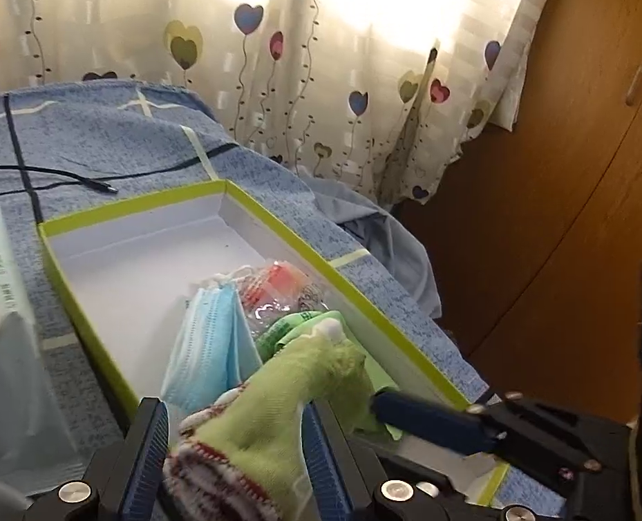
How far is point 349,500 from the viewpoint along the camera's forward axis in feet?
0.245

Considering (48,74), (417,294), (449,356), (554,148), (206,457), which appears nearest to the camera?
(206,457)

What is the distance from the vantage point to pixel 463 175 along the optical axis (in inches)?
37.15

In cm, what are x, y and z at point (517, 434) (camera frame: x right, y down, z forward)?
(8.7, 6.9, 15.6)

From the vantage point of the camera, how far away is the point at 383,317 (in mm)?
262

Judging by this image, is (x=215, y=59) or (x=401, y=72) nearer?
(x=215, y=59)

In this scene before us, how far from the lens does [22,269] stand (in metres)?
0.220

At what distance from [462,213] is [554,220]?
0.744ft

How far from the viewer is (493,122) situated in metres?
0.865

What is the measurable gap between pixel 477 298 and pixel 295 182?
0.717 m

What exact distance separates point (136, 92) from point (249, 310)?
360mm

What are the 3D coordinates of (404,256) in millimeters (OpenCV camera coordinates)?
(151, -8, 753)

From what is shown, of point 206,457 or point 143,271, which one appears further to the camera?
point 143,271

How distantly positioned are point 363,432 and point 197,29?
547 mm

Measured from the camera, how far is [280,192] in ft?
1.303

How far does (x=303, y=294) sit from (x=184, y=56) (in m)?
0.468

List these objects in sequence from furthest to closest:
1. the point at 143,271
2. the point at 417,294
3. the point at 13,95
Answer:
the point at 417,294 → the point at 13,95 → the point at 143,271

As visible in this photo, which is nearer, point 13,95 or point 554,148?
point 13,95

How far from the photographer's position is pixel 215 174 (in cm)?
38.1

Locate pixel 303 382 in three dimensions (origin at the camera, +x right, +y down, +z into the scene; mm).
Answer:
(-6, 48, 164)

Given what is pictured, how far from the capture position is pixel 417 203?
103.3cm

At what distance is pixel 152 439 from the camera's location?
9.0cm

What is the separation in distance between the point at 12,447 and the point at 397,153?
35.61 inches
